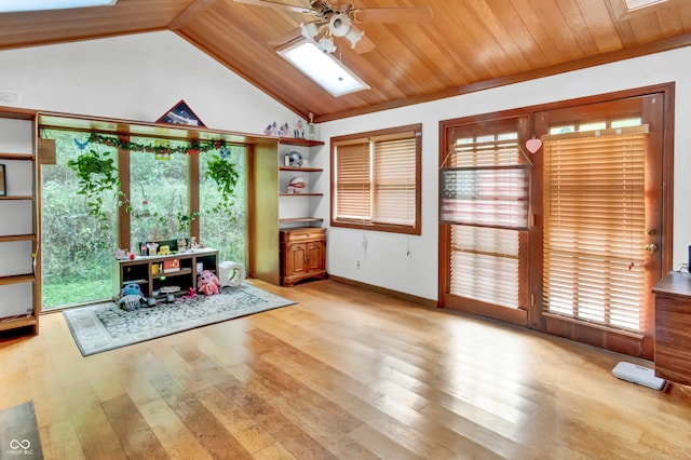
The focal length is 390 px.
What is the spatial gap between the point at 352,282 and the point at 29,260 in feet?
12.7

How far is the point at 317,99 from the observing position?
573cm

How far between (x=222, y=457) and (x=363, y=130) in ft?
14.7

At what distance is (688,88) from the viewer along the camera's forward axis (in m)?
3.02

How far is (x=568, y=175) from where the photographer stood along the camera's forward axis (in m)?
3.66

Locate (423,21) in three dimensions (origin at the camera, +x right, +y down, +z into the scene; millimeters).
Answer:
(548, -1463, 2740)

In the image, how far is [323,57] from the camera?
4.90 m

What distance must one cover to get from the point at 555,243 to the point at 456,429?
2269 mm

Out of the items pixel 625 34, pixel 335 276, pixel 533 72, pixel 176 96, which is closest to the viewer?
pixel 625 34

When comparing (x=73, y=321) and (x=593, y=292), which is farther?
(x=73, y=321)

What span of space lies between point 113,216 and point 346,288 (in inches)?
127

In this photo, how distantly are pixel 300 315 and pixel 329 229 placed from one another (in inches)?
80.9

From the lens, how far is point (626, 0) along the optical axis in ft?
9.51

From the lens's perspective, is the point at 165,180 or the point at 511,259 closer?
the point at 511,259

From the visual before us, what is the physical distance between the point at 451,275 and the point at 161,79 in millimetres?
4295

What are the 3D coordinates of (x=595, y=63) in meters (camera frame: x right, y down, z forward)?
(2.20, -1.47, 3.45)

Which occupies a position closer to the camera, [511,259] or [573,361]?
[573,361]

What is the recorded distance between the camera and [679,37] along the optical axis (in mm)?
3020

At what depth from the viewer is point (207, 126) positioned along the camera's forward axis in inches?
207

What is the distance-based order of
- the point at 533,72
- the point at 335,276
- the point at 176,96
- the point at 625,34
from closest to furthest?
the point at 625,34 < the point at 533,72 < the point at 176,96 < the point at 335,276

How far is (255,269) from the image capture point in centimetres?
632

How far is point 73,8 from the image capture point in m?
3.32

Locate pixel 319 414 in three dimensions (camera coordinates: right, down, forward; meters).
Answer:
(-0.17, 1.17, 2.49)
